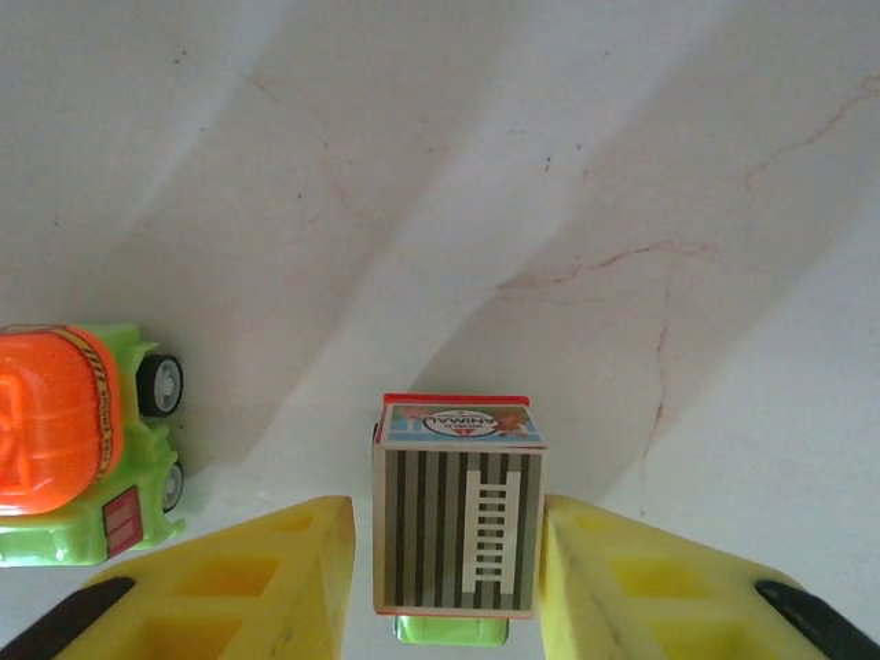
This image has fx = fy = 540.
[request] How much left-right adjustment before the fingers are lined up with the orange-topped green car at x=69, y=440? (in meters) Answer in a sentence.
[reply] The left-right offset of the orange-topped green car at x=69, y=440 with respect to the end effector is 0.059 meters to the left.
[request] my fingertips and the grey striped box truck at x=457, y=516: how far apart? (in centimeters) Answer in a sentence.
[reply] The grey striped box truck at x=457, y=516 sits 1.5 centimeters from the gripper's fingertips.
